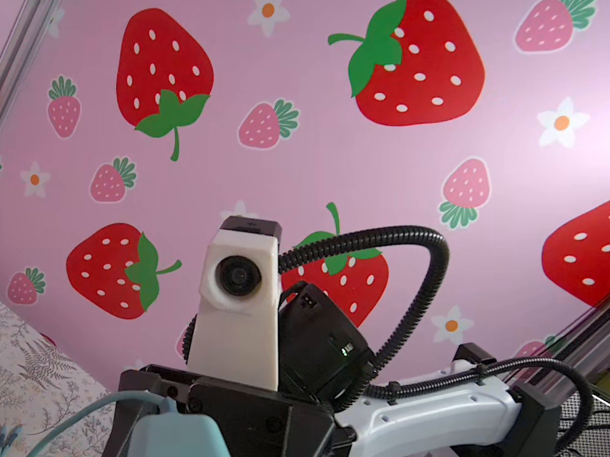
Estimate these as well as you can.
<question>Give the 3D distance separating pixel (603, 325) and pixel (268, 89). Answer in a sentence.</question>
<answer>The distance of pixel (603, 325) from pixel (268, 89) is about 607 mm.</answer>
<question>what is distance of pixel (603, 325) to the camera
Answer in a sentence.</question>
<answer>The estimated depth of pixel (603, 325) from the camera is 761 mm.</answer>
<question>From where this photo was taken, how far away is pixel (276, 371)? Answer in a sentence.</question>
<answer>As far as I can tell, pixel (276, 371) is 209 mm from the camera.</answer>
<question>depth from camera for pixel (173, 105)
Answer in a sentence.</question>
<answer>The distance between the lens and pixel (173, 105) is 705 mm.</answer>
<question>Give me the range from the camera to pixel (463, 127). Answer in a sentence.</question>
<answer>The estimated depth of pixel (463, 127) from the camera is 739 mm.</answer>
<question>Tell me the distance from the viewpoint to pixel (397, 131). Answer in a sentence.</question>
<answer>Pixel (397, 131) lies at roughly 732 mm from the camera.</answer>
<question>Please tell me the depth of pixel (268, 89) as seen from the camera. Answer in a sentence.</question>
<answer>The camera's distance to pixel (268, 89) comes out to 715 mm.</answer>
